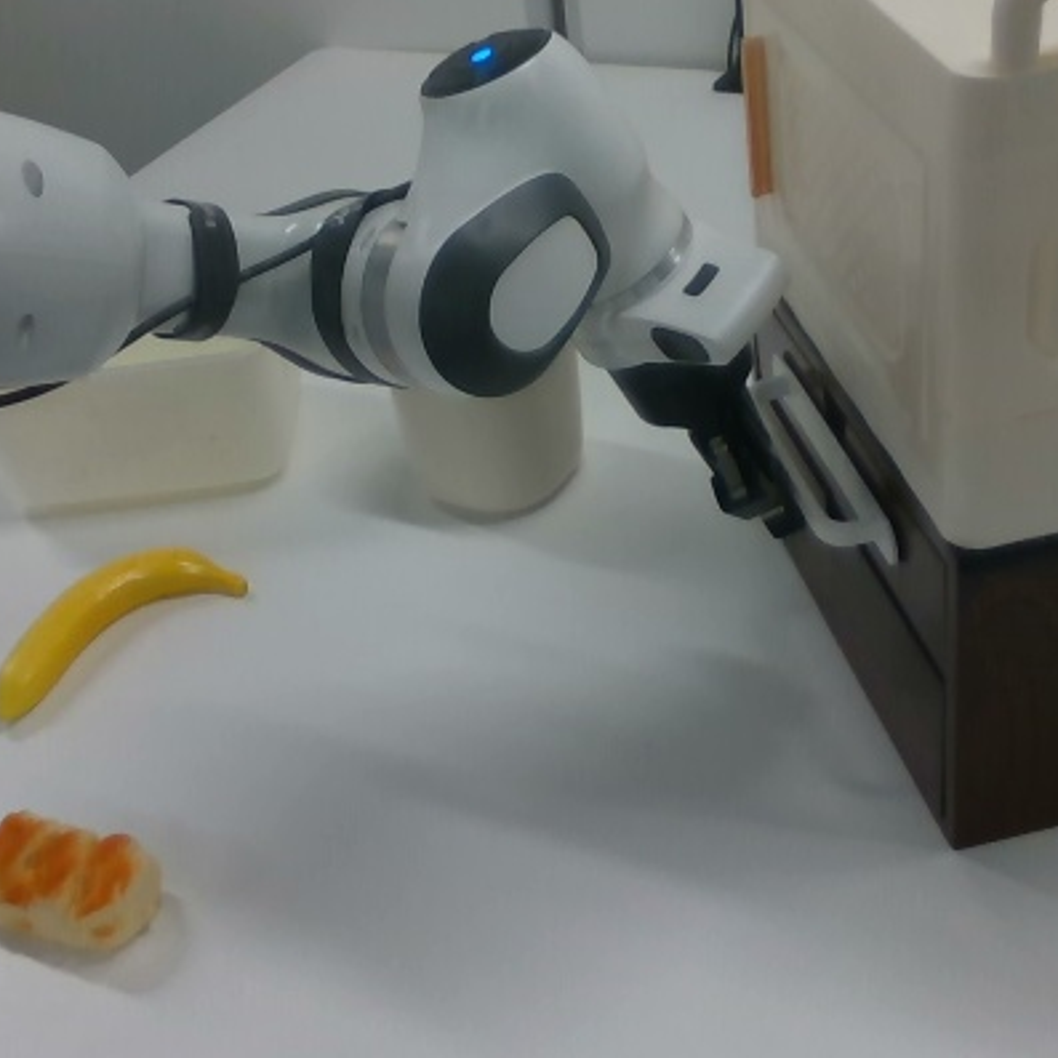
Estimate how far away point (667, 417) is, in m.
0.876
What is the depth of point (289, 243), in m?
0.808
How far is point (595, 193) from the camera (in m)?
0.781
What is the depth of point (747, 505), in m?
0.888
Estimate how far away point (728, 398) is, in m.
0.871
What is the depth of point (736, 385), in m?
0.871
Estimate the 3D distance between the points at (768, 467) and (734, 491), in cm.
5.3
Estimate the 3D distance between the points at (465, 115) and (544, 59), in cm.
4.6
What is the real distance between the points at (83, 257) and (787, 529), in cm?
49.7
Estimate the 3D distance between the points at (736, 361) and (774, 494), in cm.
8.2
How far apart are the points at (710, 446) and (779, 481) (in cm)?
7.0
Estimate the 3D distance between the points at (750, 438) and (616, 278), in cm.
15.1
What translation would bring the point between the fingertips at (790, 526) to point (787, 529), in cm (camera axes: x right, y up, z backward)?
-0.4, 0.0, 1.6
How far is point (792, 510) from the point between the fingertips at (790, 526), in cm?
1.9
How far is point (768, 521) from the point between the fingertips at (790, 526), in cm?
2.7
